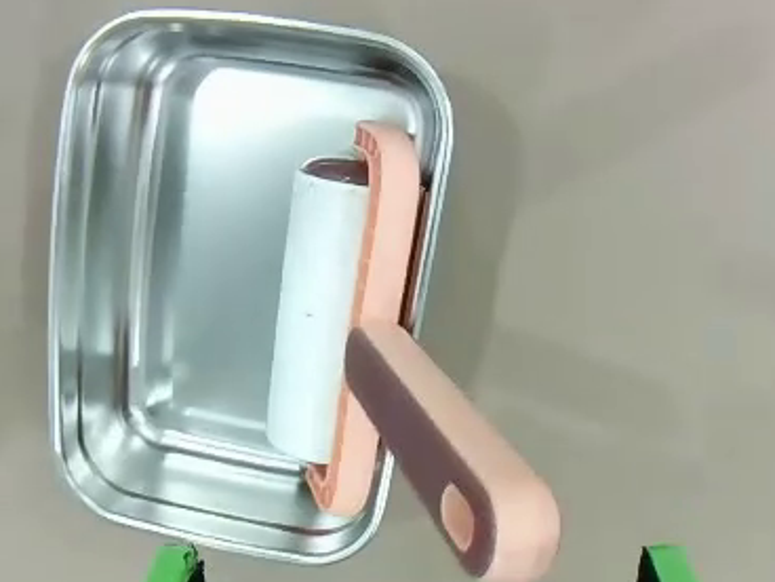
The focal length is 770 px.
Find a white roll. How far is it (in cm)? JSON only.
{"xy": [329, 211], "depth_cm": 24.1}
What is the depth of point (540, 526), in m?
0.147
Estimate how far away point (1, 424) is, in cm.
32.4
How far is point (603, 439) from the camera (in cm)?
31.2
